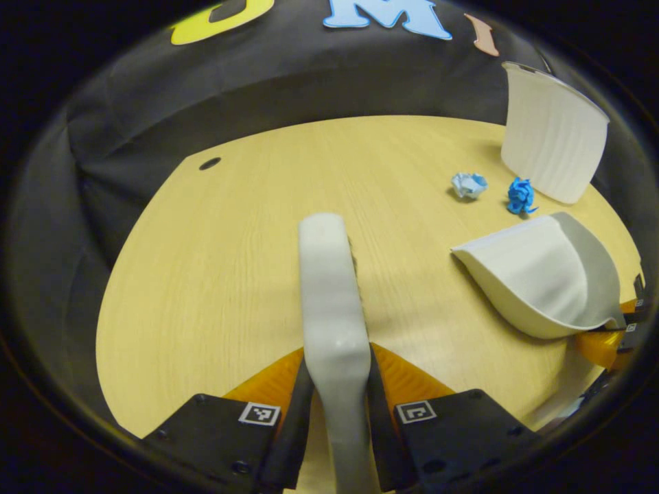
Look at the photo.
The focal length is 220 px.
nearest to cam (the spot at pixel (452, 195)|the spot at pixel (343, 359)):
the spot at pixel (343, 359)
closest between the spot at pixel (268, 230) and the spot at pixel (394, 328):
the spot at pixel (394, 328)
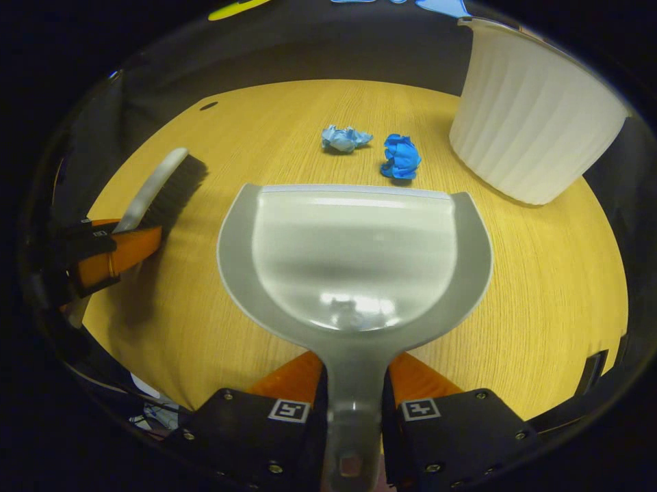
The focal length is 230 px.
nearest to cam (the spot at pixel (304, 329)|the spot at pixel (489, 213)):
the spot at pixel (304, 329)
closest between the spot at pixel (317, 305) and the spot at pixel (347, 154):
the spot at pixel (317, 305)
